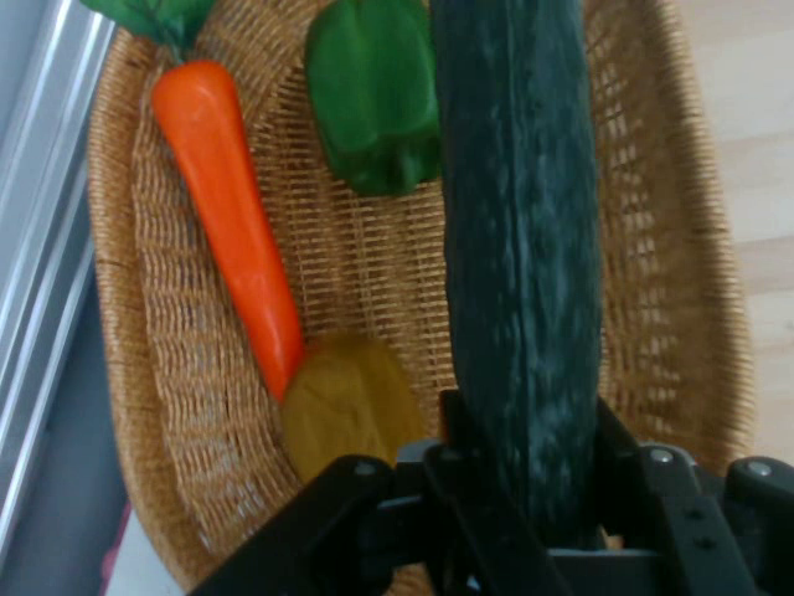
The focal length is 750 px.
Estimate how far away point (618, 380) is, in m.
0.349
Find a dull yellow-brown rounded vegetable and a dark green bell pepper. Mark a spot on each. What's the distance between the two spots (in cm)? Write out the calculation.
Dull yellow-brown rounded vegetable: at (349, 399), depth ≈ 33.1 cm
Dark green bell pepper: at (371, 92), depth ≈ 32.0 cm
Gap across the image ≈ 13.3 cm
Depth gap = 33.1 − 32.0 = 1.1 cm
Straight-line distance = √(gap across the image² + depth gap²) = √(13.3² + 1.1²) = 13.3 cm
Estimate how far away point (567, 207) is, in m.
0.138
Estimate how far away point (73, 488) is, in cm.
43.5
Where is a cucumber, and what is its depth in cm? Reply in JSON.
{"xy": [521, 250], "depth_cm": 13.7}
